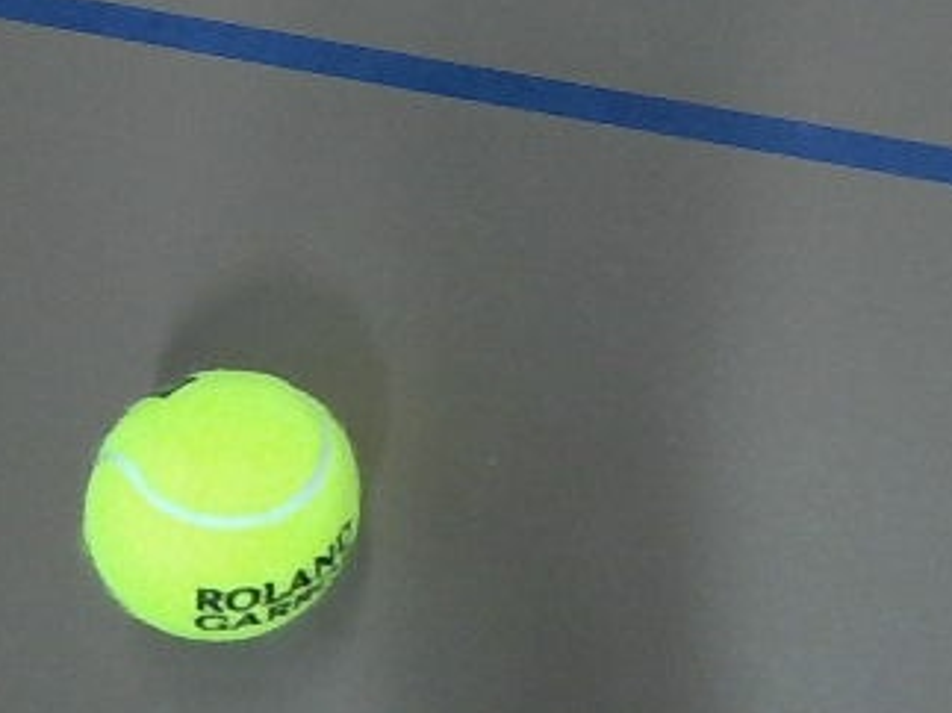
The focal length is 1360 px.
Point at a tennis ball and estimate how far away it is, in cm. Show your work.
Pixel: (225, 484)
Endpoints: (86, 506), (358, 506)
Size in the image = 358 - 86 = 272 px
Real size: about 6.5 cm
Depth = focal length * real size / size in the image = 1360 * 6.5 / 272 = 32.5 cm
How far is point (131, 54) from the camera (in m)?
0.394
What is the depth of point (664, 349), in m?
0.381
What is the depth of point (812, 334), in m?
0.378
